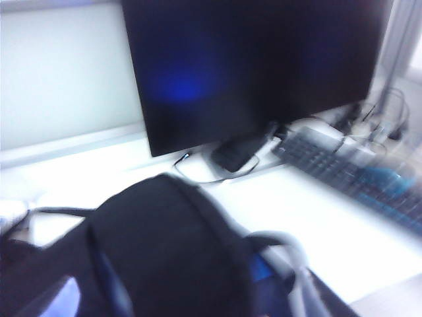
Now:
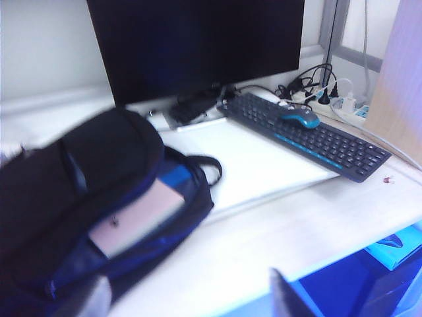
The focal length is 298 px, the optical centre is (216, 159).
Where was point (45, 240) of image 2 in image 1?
out of view
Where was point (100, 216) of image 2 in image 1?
out of view
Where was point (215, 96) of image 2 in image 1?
[264, 132]
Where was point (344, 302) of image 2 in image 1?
out of view
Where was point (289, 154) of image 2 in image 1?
[385, 223]
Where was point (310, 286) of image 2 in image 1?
out of view
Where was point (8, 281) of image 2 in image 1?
out of view
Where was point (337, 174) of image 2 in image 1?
out of view
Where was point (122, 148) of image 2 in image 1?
[192, 263]
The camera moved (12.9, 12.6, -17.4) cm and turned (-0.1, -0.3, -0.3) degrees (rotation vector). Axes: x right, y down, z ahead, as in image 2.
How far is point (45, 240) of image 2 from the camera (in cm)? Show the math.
Match in image 1: out of view, so can't triangulate
Depth by eye ≈ 40.5 cm
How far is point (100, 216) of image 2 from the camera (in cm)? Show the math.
Match in image 1: out of view, so can't triangulate
Depth by eye ≈ 39.3 cm
